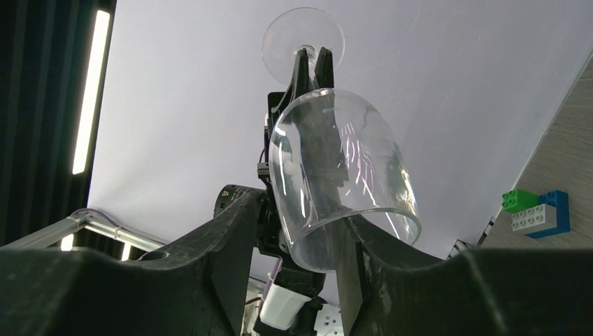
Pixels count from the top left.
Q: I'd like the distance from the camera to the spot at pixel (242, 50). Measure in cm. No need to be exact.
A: 66 centimetres or so.
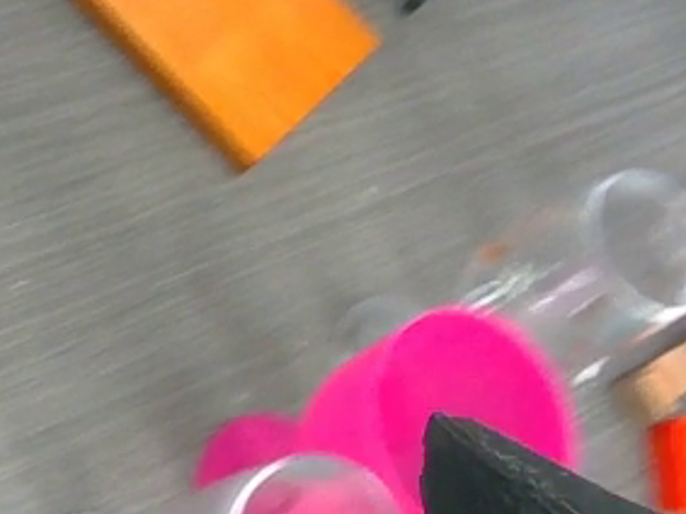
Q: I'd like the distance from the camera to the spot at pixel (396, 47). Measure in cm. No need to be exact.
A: 64 centimetres or so.
